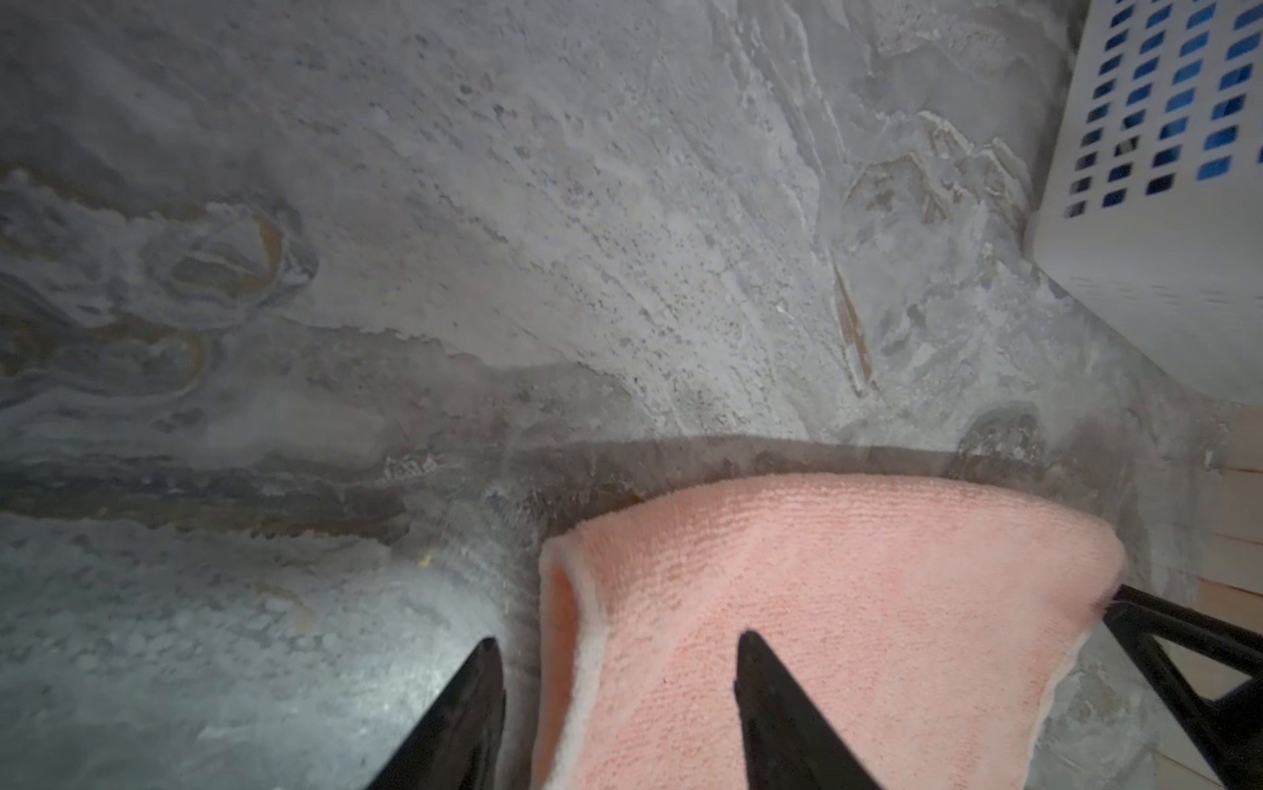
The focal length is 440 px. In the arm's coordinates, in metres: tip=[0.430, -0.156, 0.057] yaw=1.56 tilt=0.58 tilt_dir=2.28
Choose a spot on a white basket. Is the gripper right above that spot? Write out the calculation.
White basket: at (1107, 232)
Going straight down, the gripper lands at: (551, 574)
Offset right in the picture ~ 0.237 m
Offset up in the picture ~ 0.111 m
Picture right, in the arm's axes = (cos(yaw), sin(yaw)) = (cos(1.56), sin(1.56)) = (0.011, 1.000)
Picture up, in the arm's axes = (-sin(yaw), cos(yaw)) = (-1.000, 0.011)
Move = offset right * picture right + offset up * picture up = 0.237 * (0.011, 1.000) + 0.111 * (-1.000, 0.011) = (-0.108, 0.238) m
Goal = tip + move = (0.430, -0.156) + (-0.108, 0.238) = (0.322, 0.082) m
Distance to move = sqrt((-0.108)**2 + 0.238**2) = 0.261 m
Lined up (within 0.02 m)? 0.261 >= 0.02, so no
